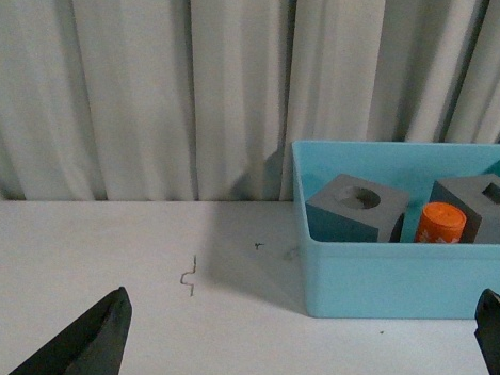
**Estimate the left/right move needed to align the gripper with the orange cylinder. Give it in cm. Answer in JSON. Use signs: + is right.**
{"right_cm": 18.7}

**Could you estimate how far the orange cylinder is from the camera? Give it in cm. Answer in JSON.**
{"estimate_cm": 44.5}

